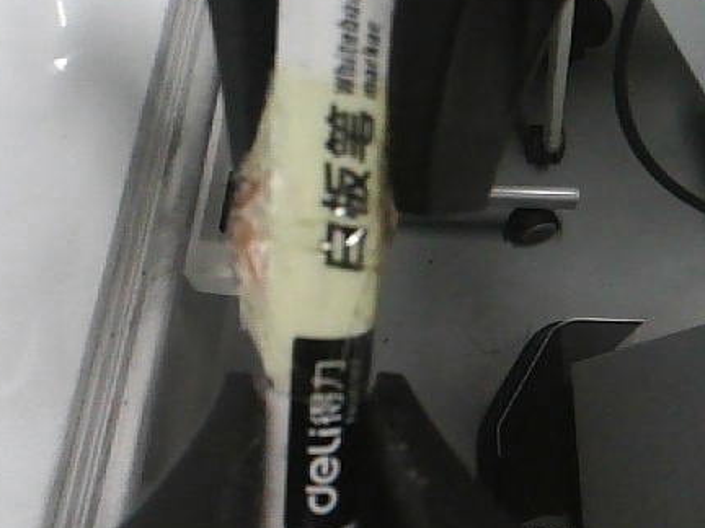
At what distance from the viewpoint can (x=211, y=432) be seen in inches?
3.69

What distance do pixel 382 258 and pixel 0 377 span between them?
0.124 meters

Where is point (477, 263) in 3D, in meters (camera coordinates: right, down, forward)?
(0.174, -0.002, 1.134)

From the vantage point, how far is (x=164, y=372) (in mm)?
206

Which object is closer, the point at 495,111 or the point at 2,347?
the point at 495,111

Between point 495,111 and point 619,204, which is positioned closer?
point 495,111

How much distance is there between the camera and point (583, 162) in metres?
1.183

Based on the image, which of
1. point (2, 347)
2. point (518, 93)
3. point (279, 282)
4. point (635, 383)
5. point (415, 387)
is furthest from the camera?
point (415, 387)

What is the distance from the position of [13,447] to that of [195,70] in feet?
0.371

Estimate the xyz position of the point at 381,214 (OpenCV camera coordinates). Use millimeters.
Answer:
(3, -6, 98)

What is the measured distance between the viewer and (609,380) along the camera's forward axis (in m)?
0.824

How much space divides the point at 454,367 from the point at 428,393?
49 millimetres

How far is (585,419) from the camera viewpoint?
0.927m

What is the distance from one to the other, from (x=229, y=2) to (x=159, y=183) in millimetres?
128

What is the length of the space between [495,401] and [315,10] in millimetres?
992

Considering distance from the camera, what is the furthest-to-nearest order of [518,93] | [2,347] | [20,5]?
[20,5]
[2,347]
[518,93]

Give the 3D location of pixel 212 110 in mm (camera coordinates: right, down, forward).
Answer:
(-41, -45, 233)

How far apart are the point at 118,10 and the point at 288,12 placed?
6.18 inches

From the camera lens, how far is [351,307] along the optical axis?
0.098 m

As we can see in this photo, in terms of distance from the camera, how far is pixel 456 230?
3.790 ft

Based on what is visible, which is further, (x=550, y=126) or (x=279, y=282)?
(x=550, y=126)

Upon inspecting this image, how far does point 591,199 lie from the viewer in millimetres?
1162

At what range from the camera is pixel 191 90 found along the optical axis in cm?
22.9
